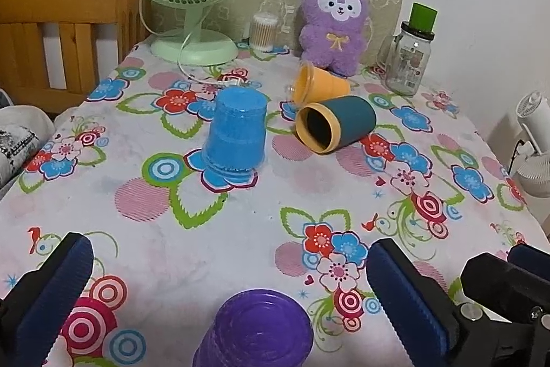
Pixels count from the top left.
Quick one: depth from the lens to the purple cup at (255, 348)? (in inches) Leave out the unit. 5.6
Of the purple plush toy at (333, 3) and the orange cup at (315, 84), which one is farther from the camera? purple plush toy
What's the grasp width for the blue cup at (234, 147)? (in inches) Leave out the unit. 2.3
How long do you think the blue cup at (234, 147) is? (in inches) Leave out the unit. 3.8
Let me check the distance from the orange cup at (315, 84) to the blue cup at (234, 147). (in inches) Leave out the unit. 7.3
